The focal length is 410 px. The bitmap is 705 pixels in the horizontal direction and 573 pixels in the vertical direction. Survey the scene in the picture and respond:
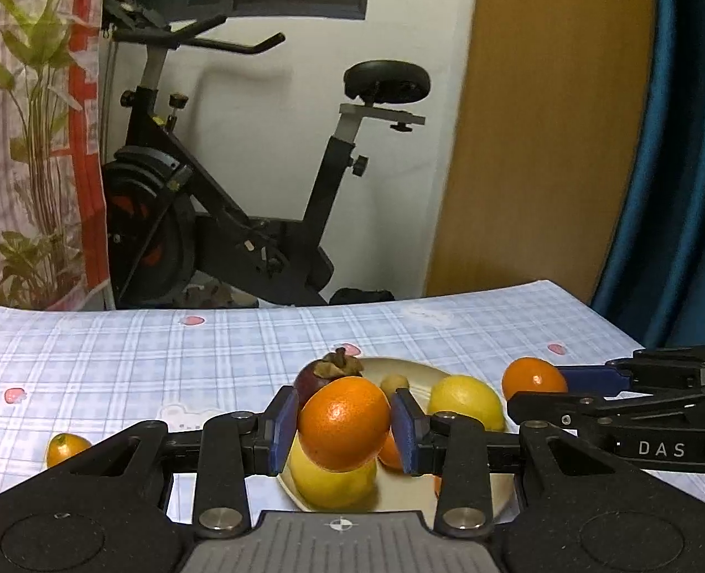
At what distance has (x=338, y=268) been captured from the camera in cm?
137.8

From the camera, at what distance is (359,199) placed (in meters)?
1.27

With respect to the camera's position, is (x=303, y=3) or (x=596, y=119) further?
(x=303, y=3)

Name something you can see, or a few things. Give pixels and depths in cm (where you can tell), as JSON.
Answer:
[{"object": "small orange fruit", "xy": [68, 449]}, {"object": "exercise bike", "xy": [239, 212]}, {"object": "checked cloth", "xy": [140, 367], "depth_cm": 35.6}]

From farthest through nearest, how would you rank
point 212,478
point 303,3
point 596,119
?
point 303,3, point 596,119, point 212,478

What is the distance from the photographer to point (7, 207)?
2.091ft

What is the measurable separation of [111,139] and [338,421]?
1456mm

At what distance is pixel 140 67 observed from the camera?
44.41 inches

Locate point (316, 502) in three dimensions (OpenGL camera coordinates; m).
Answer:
(-0.022, -0.135, -0.233)

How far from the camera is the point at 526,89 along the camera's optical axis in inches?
21.45

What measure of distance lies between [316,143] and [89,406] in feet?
3.52

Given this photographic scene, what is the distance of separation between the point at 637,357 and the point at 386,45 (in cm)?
113.6

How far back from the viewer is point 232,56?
111.5cm

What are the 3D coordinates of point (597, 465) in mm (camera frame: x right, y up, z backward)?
(55, -39, -74)

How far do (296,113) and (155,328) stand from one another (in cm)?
95.4

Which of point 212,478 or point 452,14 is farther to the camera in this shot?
point 452,14

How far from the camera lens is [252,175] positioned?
1.28 metres

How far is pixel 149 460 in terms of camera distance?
0.251 feet
